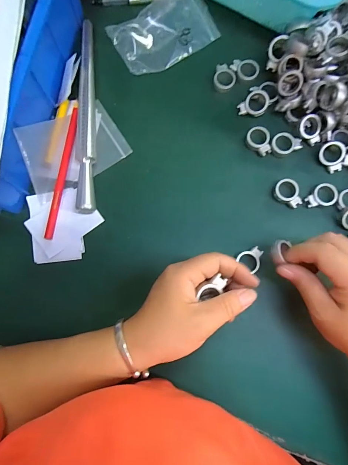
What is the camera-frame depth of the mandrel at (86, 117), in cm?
33.3
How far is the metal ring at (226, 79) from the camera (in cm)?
33.7
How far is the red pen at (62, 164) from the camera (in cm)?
33.0
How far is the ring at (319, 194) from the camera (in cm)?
32.0
